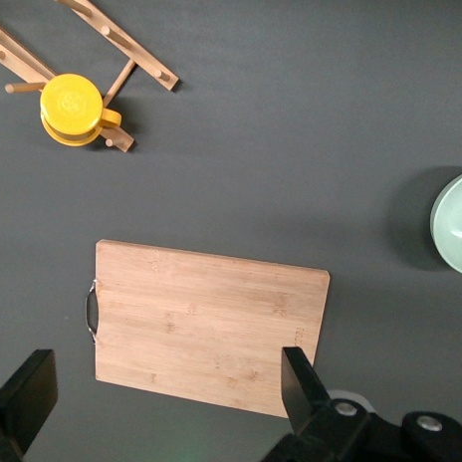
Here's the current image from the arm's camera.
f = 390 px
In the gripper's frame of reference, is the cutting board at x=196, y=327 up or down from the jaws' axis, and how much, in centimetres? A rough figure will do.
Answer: It's 12cm down.
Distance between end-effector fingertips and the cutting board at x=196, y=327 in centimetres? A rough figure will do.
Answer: Around 41cm, I'd say.
